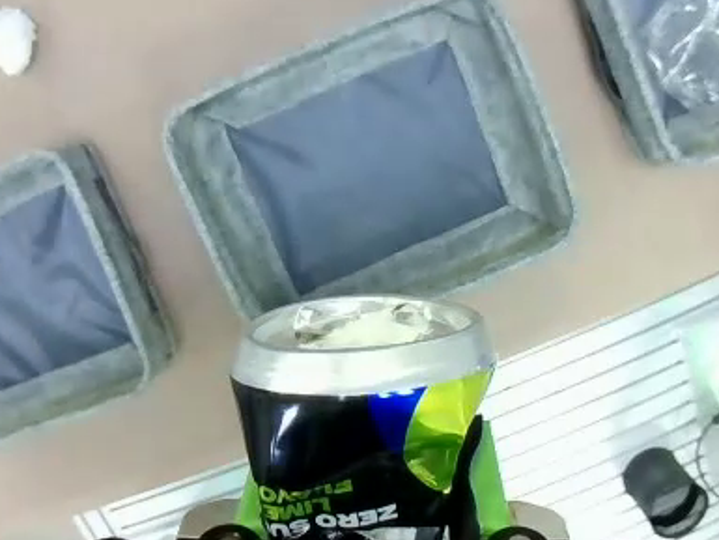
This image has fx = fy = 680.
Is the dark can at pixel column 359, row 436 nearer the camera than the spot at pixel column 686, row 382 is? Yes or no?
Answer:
yes
